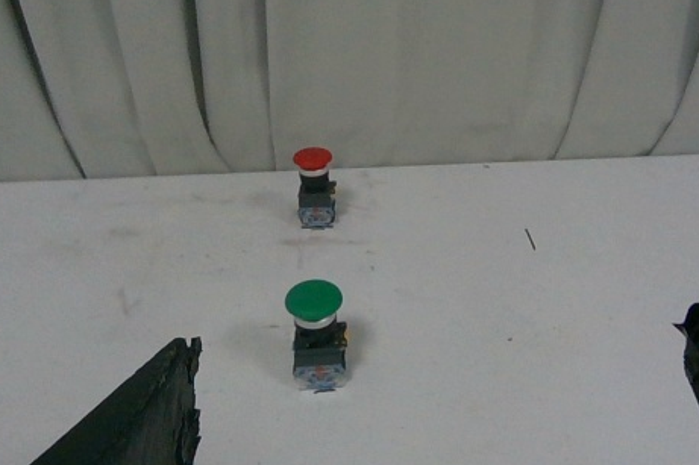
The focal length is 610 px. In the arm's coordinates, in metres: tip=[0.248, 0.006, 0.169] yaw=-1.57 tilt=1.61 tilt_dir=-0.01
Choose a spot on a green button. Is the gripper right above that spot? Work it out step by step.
Green button: pixel (314, 300)
Going straight down, the gripper lands: below the image
Offset right in the image ≈ -0.049 m
Offset up in the image ≈ 0.248 m
Image right, in the arm's axes = (cos(yaw), sin(yaw)) = (cos(-1.57), sin(-1.57)) = (0.001, -1.000)
Image up, in the arm's axes = (-sin(yaw), cos(yaw)) = (1.000, 0.001)
Move = offset right × image right + offset up × image up = -0.049 × (0.001, -1.000) + 0.248 × (1.000, 0.001) = (0.248, 0.049) m
New position = tip + move = (0.248, 0.006) + (0.248, 0.049) = (0.496, 0.055) m
Length of the move = √(0.248² + 0.049²) = 0.253 m
Lined up (within 0.02 m)? 0.253 ≥ 0.02, so no
